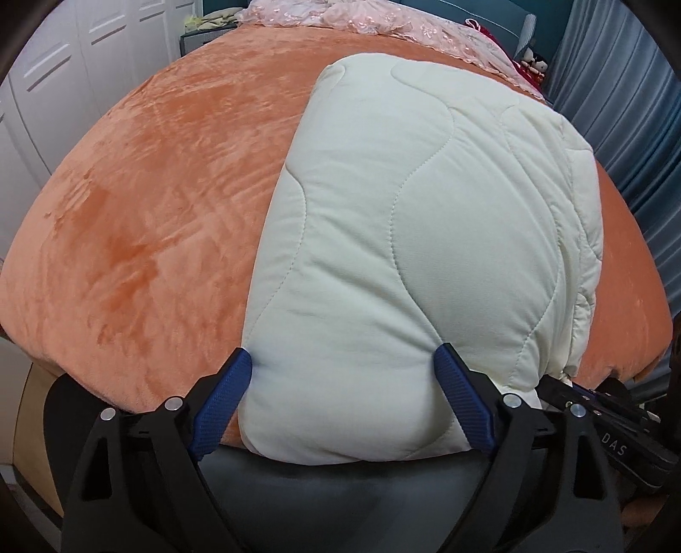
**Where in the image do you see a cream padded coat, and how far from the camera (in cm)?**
(x=408, y=238), 12.0 centimetres

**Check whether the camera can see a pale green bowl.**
no

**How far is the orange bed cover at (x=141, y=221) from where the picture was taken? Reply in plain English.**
The camera is 20.7 centimetres from the orange bed cover at (x=141, y=221).

